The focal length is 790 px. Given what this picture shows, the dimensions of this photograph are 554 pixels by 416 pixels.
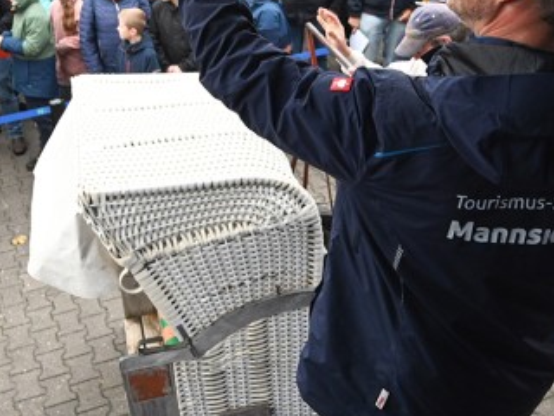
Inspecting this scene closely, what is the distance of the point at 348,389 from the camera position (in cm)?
215

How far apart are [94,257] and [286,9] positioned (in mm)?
5213

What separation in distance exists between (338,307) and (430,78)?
69cm

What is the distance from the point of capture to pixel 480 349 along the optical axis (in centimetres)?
204

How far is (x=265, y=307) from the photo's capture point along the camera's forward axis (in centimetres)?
316

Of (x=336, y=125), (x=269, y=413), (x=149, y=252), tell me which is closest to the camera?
(x=336, y=125)

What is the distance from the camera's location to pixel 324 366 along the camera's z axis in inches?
86.5

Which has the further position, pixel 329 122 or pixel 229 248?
pixel 229 248

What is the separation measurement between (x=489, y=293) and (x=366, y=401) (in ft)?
1.48

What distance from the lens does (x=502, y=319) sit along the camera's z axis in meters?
1.99

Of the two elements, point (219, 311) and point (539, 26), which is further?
point (219, 311)

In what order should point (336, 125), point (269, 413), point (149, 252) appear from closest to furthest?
point (336, 125) → point (149, 252) → point (269, 413)

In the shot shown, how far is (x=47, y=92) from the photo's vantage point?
23.3 ft

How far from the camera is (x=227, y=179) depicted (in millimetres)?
2775

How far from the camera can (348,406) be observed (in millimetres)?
2154

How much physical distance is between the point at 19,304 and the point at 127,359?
7.96 ft

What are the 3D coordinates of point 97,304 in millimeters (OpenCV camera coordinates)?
(-1230, 654, 5225)

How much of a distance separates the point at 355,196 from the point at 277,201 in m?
0.96

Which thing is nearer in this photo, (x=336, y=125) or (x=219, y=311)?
(x=336, y=125)

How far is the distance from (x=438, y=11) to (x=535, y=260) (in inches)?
117

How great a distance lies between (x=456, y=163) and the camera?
1.76m

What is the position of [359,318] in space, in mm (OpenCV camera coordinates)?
(212, 296, 2129)

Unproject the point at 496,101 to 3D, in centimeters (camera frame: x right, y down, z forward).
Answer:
(44, -21, 167)
